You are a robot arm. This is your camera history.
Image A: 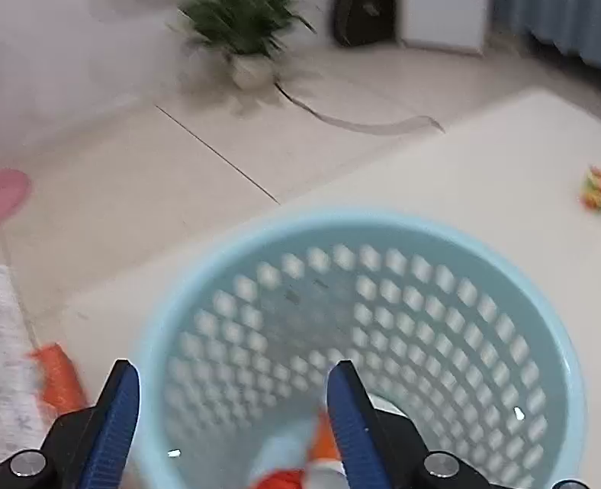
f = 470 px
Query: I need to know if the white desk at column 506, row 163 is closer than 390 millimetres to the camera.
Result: No.
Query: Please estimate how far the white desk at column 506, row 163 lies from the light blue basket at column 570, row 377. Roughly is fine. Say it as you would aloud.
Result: Six hundred eighty millimetres.
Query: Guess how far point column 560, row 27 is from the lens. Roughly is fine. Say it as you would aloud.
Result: Two thousand thirty-seven millimetres.
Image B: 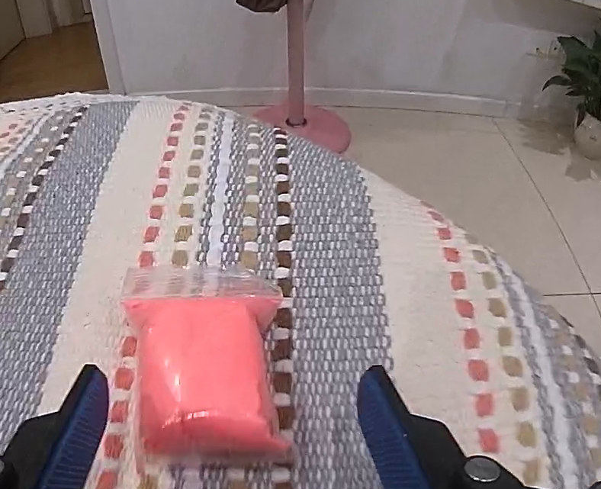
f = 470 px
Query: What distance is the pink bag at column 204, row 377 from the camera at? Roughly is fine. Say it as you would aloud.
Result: One hundred twenty-five millimetres.
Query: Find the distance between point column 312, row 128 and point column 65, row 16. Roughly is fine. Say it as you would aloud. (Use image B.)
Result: Two thousand two hundred sixteen millimetres.
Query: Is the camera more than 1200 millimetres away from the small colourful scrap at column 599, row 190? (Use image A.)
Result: No.
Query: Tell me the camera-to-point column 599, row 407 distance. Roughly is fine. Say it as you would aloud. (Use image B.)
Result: One hundred forty-one millimetres.
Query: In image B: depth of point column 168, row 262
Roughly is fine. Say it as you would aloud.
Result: One hundred eighty-one millimetres.
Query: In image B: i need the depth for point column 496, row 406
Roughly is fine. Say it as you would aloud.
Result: One hundred forty-three millimetres.
